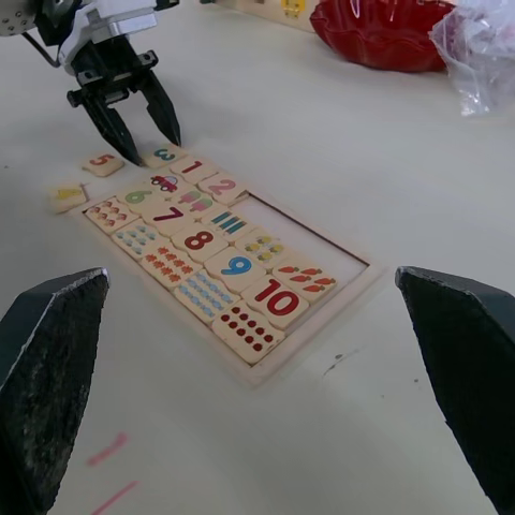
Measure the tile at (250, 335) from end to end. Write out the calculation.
True size ≈ 3.5 cm
Opposite edges: (226, 311), (268, 352)
Size in pixels = √((268 − 226)² + (352 − 311)²) = 59 px
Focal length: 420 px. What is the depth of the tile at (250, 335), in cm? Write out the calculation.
Depth = focal length × true size / size in pixels = 420 × 3.5 / 59 = 24.9 cm
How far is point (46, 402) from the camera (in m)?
0.068
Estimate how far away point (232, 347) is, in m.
0.231
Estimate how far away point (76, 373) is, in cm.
8.1
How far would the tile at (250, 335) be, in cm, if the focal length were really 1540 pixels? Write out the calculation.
Depth = focal length × true size / size in pixels = 1540 × 3.5 / 59 = 91.4 cm
